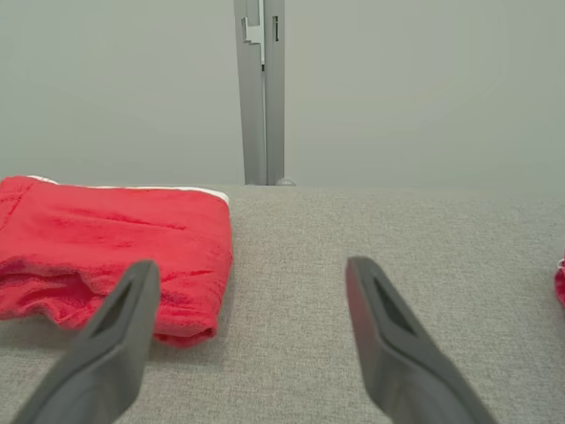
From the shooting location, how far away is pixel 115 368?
0.077 meters

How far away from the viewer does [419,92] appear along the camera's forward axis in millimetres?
743

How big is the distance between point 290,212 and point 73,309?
0.226 m

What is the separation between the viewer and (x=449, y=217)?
16.91 inches

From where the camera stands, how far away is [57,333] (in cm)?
28.2

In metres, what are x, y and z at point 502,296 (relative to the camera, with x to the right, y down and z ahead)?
(0.144, 0.056, 0.324)

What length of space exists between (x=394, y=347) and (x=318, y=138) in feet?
2.379

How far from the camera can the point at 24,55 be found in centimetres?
76.7

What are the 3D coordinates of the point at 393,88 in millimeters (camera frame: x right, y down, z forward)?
(166, -185, 744)

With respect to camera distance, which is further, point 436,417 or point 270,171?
point 270,171

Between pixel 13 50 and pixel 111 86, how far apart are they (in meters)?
0.178

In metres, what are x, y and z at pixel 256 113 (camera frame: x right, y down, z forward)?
(-0.043, -0.159, 0.778)

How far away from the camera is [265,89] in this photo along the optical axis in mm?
765

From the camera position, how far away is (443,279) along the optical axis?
338 mm

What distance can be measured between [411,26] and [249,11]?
0.234 m

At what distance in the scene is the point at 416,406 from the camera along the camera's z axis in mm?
74

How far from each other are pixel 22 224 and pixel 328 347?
0.668 feet

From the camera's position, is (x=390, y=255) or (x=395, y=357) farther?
(x=390, y=255)

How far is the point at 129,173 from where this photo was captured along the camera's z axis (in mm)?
845

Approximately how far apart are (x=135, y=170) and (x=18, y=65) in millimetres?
263

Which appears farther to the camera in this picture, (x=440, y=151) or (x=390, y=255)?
(x=440, y=151)

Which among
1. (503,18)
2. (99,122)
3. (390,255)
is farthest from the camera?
(99,122)

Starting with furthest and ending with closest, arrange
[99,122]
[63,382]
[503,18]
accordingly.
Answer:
[99,122] → [503,18] → [63,382]
